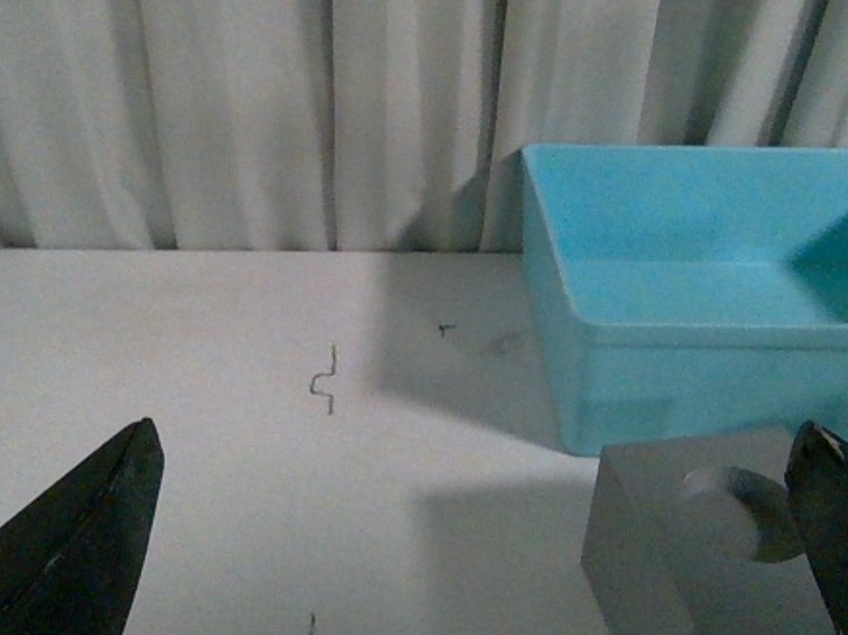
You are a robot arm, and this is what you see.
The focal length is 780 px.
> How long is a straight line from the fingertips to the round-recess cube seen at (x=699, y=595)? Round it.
23 centimetres
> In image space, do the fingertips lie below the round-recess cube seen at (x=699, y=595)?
No
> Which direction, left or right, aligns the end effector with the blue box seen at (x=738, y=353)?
Right
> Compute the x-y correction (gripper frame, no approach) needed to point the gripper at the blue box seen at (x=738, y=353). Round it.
Right 17 centimetres, down 17 centimetres
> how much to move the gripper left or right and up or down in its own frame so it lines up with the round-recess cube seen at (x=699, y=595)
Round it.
Right 11 centimetres, down 18 centimetres
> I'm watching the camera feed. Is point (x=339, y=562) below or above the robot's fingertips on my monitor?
Below
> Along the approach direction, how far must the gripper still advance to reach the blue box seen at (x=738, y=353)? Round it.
25 centimetres
